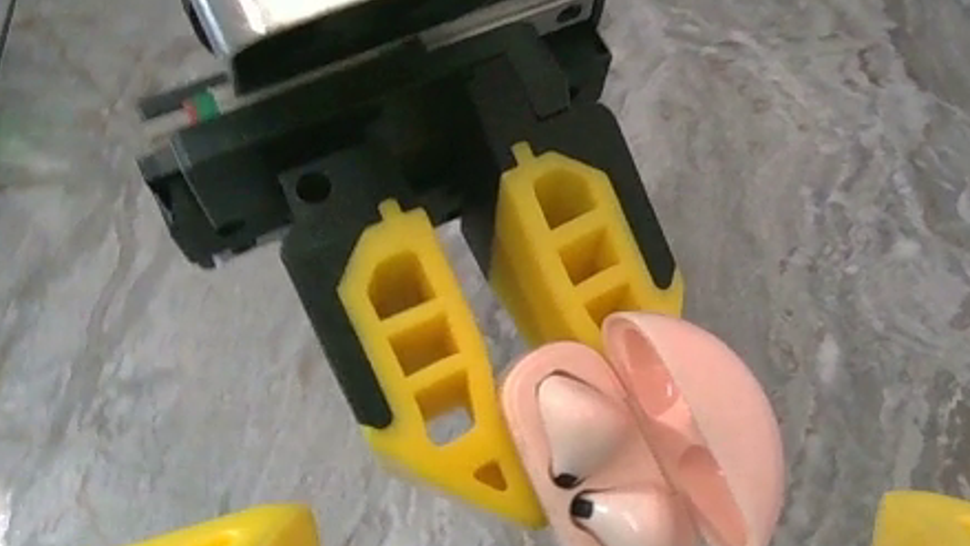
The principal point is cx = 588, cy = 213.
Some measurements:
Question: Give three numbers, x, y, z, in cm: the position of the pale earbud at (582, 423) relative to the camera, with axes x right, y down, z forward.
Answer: (-0.1, 3.5, 14.4)

